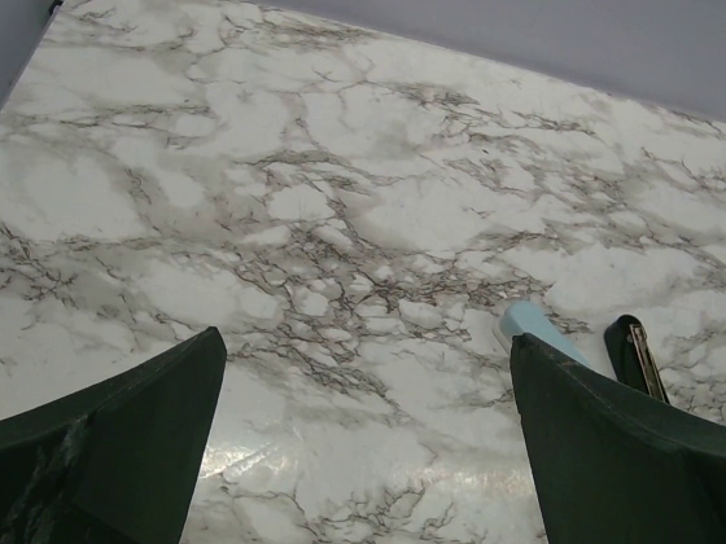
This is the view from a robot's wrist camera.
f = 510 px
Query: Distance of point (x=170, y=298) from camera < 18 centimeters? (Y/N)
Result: N.
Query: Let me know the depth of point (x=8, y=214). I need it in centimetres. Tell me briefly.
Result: In this image, the depth of point (x=8, y=214) is roughly 41.2 centimeters.
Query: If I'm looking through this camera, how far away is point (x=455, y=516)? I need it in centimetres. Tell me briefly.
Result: Point (x=455, y=516) is at a depth of 36.8 centimeters.
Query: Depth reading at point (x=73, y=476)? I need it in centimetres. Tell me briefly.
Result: From the viewpoint of this photo, point (x=73, y=476) is 8.0 centimeters away.
